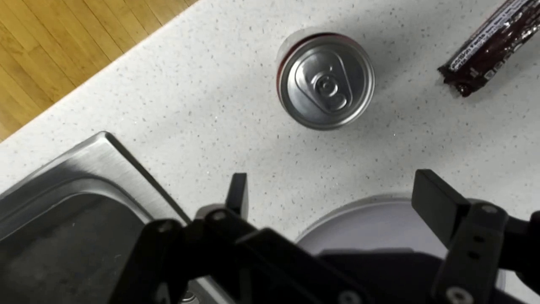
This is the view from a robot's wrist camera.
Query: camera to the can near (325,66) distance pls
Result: 171mm
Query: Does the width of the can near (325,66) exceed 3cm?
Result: yes
